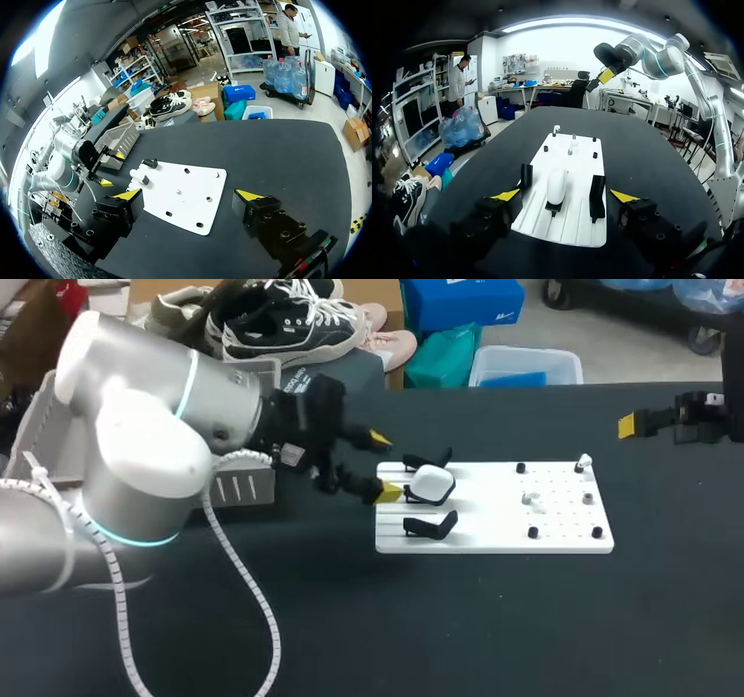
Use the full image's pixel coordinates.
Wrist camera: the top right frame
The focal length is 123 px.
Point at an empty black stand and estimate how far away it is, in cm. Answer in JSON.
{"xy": [597, 198], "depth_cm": 16.7}
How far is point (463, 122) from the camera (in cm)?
125.5
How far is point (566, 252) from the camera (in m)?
0.117
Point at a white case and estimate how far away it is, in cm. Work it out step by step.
Position in the image: (556, 184)
Opposite edges: (546, 184), (566, 187)
Apparent size = √((566 − 546)² + (187 − 184)²) = 20 px
Real size ≈ 2.6 cm
Distance = focal length × real size ÷ apparent size = 123 × 2.6 ÷ 20 = 16.0 cm
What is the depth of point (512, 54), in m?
2.517
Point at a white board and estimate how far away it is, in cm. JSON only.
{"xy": [577, 224], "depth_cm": 15.2}
